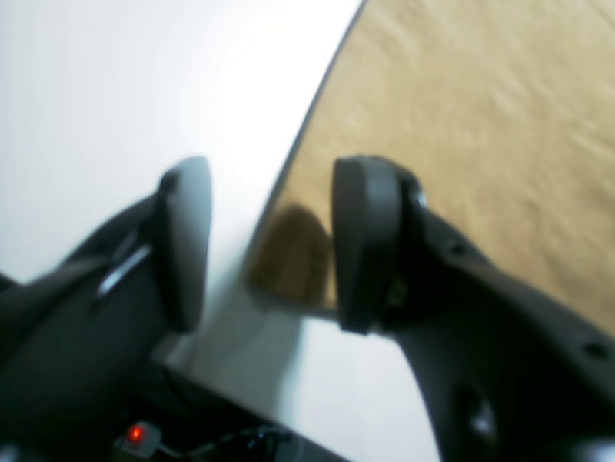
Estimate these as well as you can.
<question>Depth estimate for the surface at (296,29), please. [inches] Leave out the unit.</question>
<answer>5.1</answer>
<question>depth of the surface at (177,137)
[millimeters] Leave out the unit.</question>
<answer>109</answer>
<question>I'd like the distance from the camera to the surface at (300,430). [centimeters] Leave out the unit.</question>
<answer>10.9</answer>
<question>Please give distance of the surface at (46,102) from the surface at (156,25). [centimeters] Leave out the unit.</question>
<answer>3.7</answer>
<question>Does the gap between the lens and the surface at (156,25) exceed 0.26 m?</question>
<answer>nope</answer>
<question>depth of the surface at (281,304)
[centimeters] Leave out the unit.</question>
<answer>11.2</answer>
